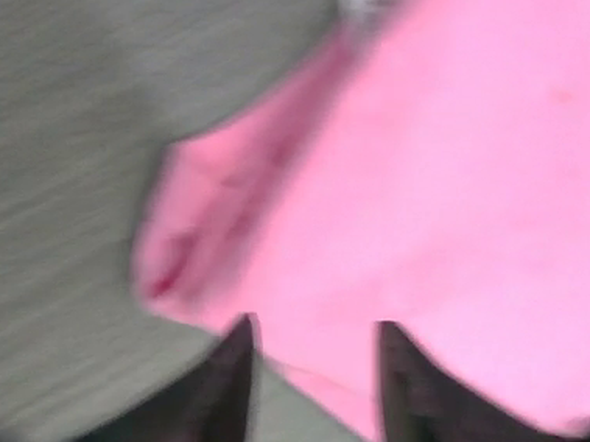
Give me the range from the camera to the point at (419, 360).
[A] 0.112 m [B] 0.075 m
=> [A] 0.112 m
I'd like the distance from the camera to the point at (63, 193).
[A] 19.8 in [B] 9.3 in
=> [B] 9.3 in
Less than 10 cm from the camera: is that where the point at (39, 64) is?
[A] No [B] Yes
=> [A] No
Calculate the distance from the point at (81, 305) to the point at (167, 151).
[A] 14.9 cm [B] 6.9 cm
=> [B] 6.9 cm
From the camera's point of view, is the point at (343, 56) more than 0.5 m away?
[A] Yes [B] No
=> [B] No
